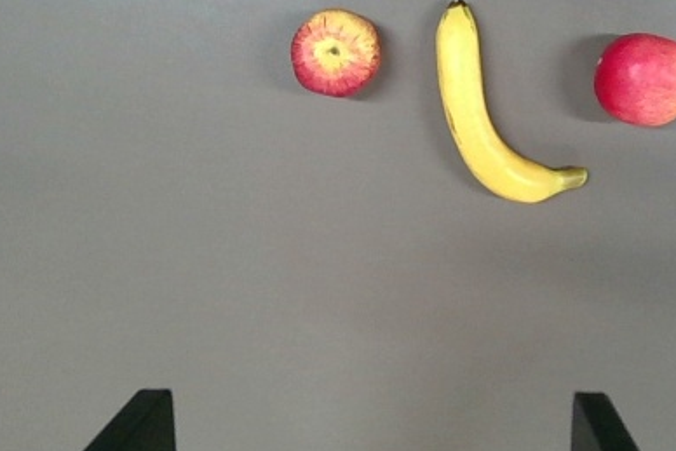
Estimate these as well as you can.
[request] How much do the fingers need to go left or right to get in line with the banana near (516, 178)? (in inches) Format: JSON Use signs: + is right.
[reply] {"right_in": 3.8}
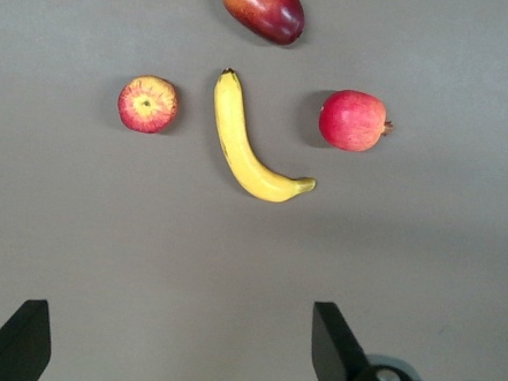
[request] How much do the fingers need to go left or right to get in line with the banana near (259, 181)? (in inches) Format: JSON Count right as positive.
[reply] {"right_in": 2.9}
